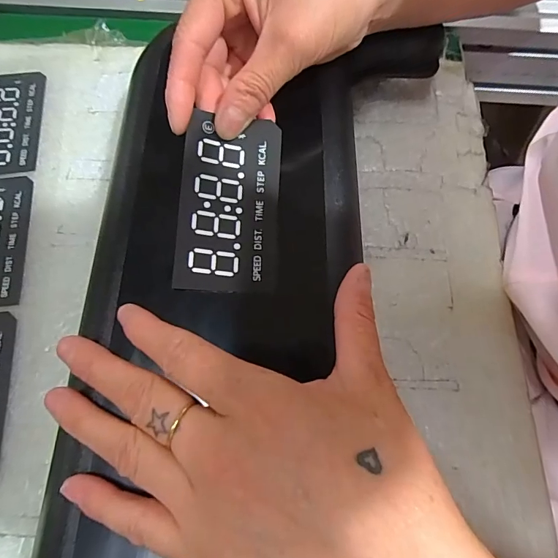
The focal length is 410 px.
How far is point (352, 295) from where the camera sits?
0.598 feet

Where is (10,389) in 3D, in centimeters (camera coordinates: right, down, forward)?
(-14.9, 6.1, 22.3)

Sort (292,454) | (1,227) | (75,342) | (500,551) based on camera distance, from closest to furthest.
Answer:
1. (292,454)
2. (75,342)
3. (500,551)
4. (1,227)

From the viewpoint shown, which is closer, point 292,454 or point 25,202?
point 292,454

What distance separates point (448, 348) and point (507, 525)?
8.6cm

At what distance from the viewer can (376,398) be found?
0.15 meters

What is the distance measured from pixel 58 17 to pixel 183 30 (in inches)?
9.33

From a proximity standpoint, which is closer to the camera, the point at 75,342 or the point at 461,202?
the point at 75,342

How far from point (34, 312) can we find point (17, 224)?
6.3cm

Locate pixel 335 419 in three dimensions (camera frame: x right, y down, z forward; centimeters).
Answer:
(1.9, 4.7, 14.1)

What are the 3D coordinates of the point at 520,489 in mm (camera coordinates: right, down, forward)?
(121, 106, 216)

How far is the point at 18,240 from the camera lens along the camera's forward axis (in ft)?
0.83

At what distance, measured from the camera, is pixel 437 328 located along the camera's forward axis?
0.24m

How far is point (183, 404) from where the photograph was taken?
15.3 centimetres

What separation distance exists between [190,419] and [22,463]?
0.421 ft

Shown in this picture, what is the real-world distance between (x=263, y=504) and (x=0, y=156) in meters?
0.28

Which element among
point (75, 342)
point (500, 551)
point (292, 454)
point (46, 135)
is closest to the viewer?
point (292, 454)

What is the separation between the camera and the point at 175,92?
190 mm

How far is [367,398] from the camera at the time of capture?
153mm

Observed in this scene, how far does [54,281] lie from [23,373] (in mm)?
55

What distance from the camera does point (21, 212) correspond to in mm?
260

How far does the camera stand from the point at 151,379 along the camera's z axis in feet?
0.52

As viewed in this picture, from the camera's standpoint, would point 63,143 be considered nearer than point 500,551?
No
